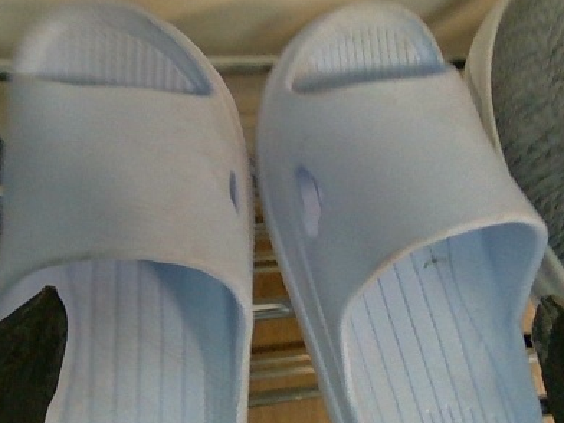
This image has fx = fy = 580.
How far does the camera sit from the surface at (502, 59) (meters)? 0.263
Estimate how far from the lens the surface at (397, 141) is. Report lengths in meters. 0.231
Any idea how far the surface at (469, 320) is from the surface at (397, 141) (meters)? 0.081
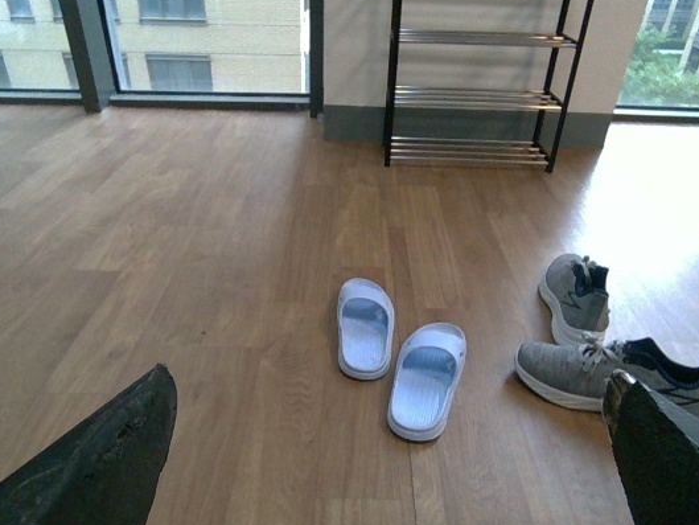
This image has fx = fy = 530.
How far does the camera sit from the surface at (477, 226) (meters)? 1.270
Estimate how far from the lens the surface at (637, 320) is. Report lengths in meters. 0.950
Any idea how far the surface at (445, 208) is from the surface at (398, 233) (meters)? 0.197
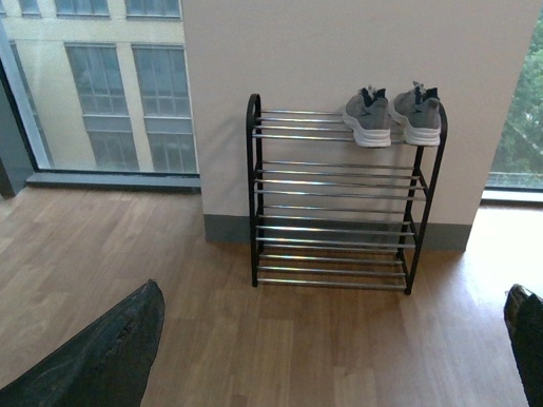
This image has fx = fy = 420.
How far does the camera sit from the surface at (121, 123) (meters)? 1.760
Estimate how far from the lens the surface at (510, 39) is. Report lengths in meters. 1.016
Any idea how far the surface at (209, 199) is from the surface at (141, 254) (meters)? 0.277
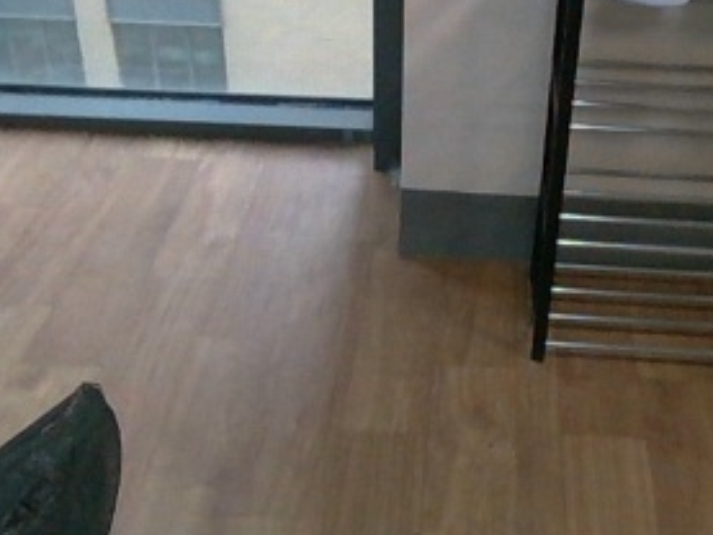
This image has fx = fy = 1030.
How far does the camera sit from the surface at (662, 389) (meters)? 1.179
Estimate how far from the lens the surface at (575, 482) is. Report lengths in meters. 1.074
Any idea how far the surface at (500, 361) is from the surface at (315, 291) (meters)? 0.283
